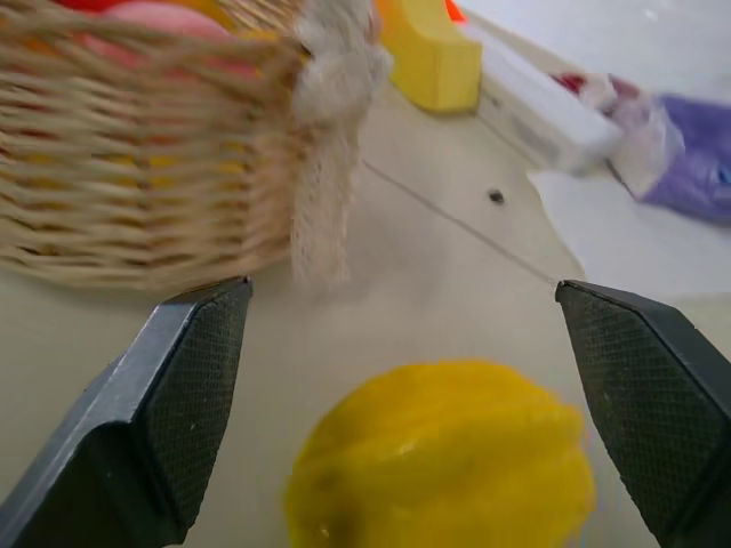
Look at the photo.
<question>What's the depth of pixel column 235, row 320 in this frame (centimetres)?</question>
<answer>9.2 centimetres.</answer>
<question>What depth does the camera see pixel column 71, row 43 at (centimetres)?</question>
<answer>11.5 centimetres.</answer>
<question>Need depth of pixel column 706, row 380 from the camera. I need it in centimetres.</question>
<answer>6.0 centimetres.</answer>
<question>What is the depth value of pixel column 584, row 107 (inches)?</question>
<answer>15.1 inches.</answer>
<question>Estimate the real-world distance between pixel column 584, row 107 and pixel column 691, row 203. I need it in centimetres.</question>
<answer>11.9 centimetres.</answer>
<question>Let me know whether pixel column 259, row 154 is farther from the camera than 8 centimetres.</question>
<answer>Yep.</answer>
